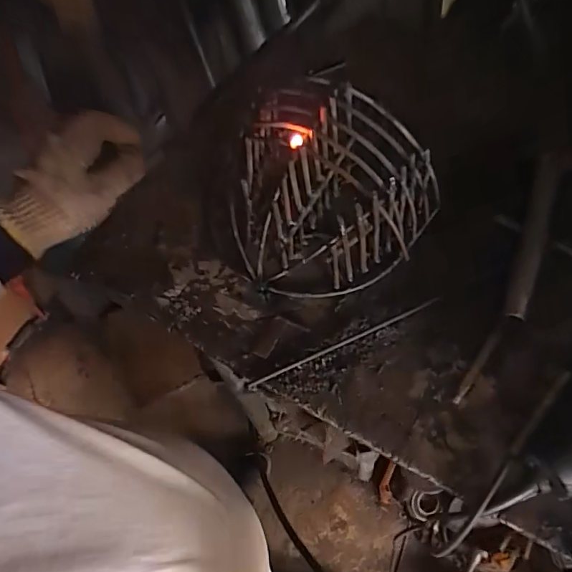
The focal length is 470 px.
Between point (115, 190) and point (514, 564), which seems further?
point (514, 564)

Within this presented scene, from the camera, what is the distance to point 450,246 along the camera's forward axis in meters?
0.487

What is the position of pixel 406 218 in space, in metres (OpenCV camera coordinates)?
(0.131, -0.068, 0.504)

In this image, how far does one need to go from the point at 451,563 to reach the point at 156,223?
1043mm

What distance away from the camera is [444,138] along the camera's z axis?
31.61 inches

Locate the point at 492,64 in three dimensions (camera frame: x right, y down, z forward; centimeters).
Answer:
(29.5, -30.6, 68.0)

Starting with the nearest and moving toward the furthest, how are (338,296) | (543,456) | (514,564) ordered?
(543,456) < (338,296) < (514,564)

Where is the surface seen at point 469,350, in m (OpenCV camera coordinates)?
(0.178, 0.064, 0.434)

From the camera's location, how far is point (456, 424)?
16.12 inches

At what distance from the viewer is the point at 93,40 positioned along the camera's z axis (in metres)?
0.996

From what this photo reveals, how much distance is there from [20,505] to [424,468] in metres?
0.300

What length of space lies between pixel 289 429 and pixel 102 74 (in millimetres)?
859

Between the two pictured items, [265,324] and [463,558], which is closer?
[265,324]

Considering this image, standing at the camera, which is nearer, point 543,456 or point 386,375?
point 543,456

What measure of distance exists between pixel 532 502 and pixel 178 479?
0.292 metres

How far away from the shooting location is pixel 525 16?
61.2cm

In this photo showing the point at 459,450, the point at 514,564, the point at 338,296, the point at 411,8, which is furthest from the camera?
the point at 514,564

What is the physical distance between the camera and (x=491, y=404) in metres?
0.416

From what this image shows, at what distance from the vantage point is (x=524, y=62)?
680 millimetres

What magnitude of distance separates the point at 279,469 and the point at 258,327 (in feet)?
3.036

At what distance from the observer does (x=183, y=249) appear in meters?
0.529

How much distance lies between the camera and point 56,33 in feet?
3.399

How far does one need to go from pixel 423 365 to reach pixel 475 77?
0.473m
